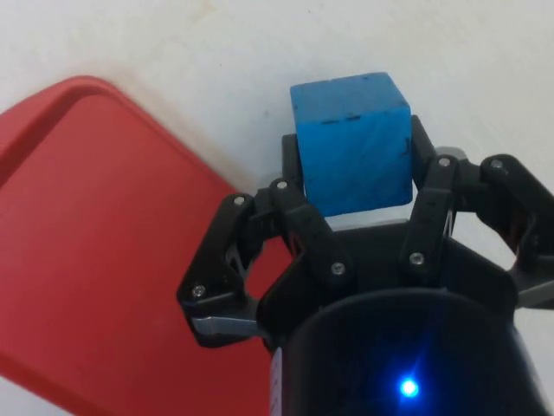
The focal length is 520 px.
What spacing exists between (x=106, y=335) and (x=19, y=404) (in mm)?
115

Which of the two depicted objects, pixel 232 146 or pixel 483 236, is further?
pixel 483 236

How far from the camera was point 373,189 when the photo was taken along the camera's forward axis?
21.5cm

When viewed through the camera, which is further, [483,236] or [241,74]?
[483,236]

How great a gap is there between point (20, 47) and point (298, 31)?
6.97 inches

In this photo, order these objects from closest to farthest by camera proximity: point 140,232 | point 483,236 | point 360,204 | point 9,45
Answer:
point 360,204, point 9,45, point 140,232, point 483,236

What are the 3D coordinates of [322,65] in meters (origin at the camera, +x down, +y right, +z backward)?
(-0.103, 0.030, -0.359)

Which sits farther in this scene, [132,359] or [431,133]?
[132,359]

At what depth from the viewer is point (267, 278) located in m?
0.437

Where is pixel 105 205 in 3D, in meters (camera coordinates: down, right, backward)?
(-0.009, -0.129, -0.393)

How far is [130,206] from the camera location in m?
0.396

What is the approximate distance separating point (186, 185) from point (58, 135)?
93 mm

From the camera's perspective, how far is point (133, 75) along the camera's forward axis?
1.150 ft

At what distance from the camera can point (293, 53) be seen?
353 millimetres

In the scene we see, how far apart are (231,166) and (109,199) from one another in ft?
0.307

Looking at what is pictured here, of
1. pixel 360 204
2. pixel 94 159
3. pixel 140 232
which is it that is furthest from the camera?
pixel 140 232

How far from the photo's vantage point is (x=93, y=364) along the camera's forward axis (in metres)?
0.465

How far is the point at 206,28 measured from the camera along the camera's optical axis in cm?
34.0

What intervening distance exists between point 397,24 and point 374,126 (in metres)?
0.180

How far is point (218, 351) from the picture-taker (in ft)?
1.551

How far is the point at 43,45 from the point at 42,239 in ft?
0.474

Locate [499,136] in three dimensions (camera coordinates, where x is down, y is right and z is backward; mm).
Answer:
(-61, 165, -398)

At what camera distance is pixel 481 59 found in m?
0.368
